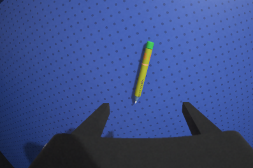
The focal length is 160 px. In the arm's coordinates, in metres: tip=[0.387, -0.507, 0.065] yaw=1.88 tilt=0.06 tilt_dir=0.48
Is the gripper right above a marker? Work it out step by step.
Marker: pixel (143, 70)
Spot straight below the gripper: (144, 74)
Gap right in the picture ≈ -0.002 m
Gap up in the picture ≈ 0.007 m
Picture right, in the arm's axes = (cos(yaw), sin(yaw)) = (cos(1.88), sin(1.88)) = (-0.304, 0.953)
Picture up, in the arm's axes = (-sin(yaw), cos(yaw)) = (-0.953, -0.304)
Move = gap right × picture right + gap up × picture up = -0.002 × (-0.304, 0.953) + 0.007 × (-0.953, -0.304) = (-0.006, -0.004) m
Goal = tip + move = (0.387, -0.507) + (-0.006, -0.004) = (0.381, -0.511) m
Distance to move = √((-0.006)² + (-0.004)²) = 0.007 m
Lined up (within 0.02 m)? 0.007 < 0.02, so yes
